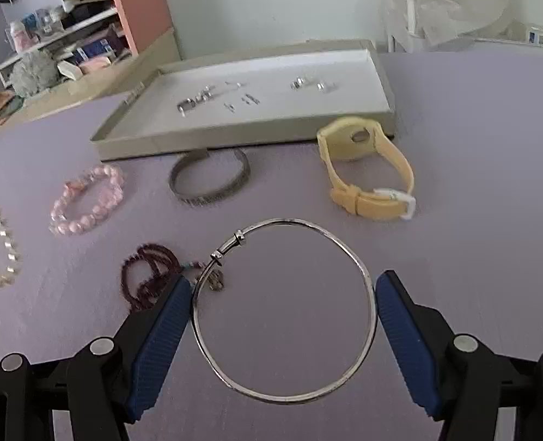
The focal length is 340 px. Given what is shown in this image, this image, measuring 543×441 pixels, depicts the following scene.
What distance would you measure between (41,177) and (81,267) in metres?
0.190

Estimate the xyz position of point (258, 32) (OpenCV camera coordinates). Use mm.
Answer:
(-39, -509, 815)

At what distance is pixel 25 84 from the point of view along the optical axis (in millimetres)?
607

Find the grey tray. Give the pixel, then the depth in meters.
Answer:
(242, 136), 0.277 meters

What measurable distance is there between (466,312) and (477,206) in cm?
8.3

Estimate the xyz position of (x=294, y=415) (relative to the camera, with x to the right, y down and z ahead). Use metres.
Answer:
(0.010, 0.093, 0.141)

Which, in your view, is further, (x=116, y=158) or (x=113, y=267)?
(x=116, y=158)

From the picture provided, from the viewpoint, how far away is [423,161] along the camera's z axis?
0.781 ft

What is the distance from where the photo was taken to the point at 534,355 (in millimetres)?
127

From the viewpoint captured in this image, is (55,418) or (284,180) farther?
(284,180)

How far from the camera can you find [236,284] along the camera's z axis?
19.8 cm

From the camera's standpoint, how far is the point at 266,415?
14.3 cm

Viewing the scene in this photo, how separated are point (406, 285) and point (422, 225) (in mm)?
47

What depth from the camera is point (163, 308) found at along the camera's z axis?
92 millimetres

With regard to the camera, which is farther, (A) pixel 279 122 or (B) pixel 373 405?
(A) pixel 279 122

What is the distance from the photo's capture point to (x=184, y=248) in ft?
0.731

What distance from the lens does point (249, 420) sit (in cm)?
14.3

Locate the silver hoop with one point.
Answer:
(285, 313)

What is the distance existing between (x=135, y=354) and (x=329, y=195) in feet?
0.599
